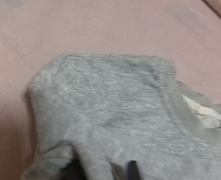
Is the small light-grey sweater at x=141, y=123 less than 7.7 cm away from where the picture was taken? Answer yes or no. No.
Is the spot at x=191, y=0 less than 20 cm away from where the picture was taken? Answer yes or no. No.
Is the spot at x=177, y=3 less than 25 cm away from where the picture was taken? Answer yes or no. No.
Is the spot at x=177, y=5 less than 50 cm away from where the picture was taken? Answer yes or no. Yes.
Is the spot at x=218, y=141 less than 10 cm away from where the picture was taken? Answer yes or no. No.
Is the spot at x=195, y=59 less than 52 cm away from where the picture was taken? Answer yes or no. Yes.
